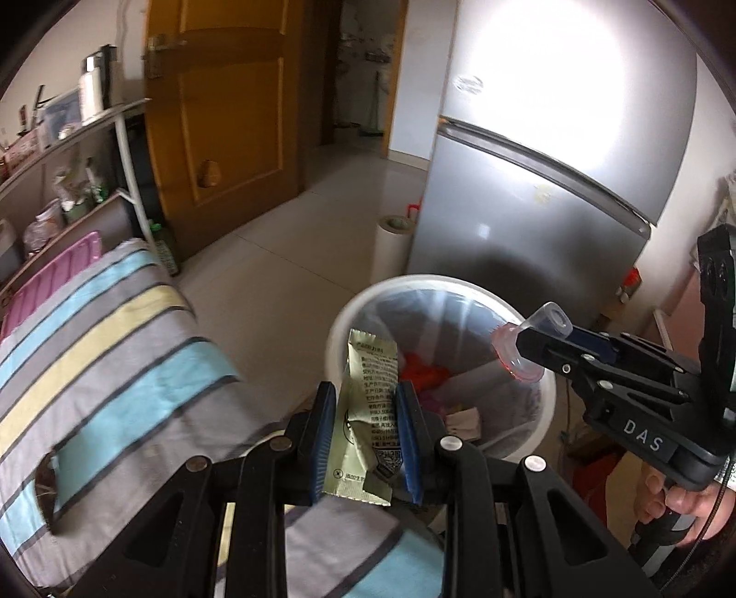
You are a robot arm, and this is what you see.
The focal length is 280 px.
[request] Need depth of the white roll at (391, 249) from the camera. Give it in inches.
[reply] 34.0 inches.
[request] From the camera, how far is point (143, 414), in inches?
[reply] 6.0 inches.
[request] Figure out whether the white trash bin at (548, 410) or the crumpled green wrapper at (368, 410) is nearer the camera.
[reply] The crumpled green wrapper.
[request] Between the silver fridge at (543, 193) and the cup at (509, 353), what's closest to the camera?
[reply] The cup.
[request] Which would the camera see as farther away: point (310, 164) or point (428, 181)?
[reply] Point (310, 164).
[request] Assess if point (317, 119) is at a larger distance from the camera than point (308, 341). Yes or no?
[reply] Yes.
[request] Check if point (464, 473) is closer to camera than point (434, 88). Yes or no?
[reply] Yes.
